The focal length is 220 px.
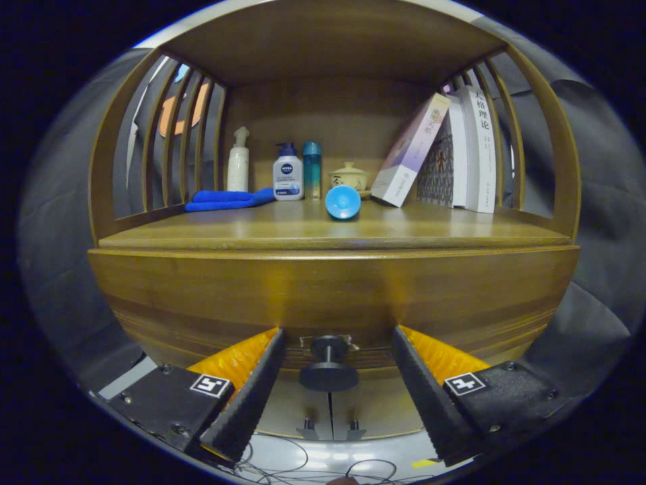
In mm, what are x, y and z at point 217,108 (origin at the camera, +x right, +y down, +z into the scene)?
(-261, -363, 363)

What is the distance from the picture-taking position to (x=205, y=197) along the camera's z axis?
33.4 centimetres

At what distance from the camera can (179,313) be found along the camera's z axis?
5.68 inches

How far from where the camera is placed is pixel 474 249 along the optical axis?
0.123 m

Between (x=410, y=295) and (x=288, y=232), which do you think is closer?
(x=410, y=295)

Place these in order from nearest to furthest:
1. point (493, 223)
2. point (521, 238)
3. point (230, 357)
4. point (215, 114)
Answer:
point (230, 357) < point (521, 238) < point (493, 223) < point (215, 114)

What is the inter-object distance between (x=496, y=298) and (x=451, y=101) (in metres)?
0.357

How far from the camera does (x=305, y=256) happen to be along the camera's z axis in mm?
123

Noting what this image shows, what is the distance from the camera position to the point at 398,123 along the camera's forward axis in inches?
15.64

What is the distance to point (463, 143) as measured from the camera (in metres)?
0.261

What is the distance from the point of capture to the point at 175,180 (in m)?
0.292

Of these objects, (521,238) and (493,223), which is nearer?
(521,238)

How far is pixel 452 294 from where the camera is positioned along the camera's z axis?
127 millimetres

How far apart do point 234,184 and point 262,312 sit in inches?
14.09

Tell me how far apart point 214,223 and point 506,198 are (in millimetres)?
395

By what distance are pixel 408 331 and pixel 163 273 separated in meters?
0.186

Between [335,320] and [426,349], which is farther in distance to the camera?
[335,320]

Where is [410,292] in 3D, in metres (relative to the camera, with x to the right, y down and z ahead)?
(0.055, 0.036, 0.127)

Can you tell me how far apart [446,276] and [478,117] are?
1.057ft

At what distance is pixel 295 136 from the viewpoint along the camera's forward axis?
42.1 centimetres

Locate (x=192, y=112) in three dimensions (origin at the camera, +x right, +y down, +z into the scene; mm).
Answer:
(-255, -281, 272)

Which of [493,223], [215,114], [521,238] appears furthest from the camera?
[215,114]

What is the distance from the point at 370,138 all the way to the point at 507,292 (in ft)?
1.400
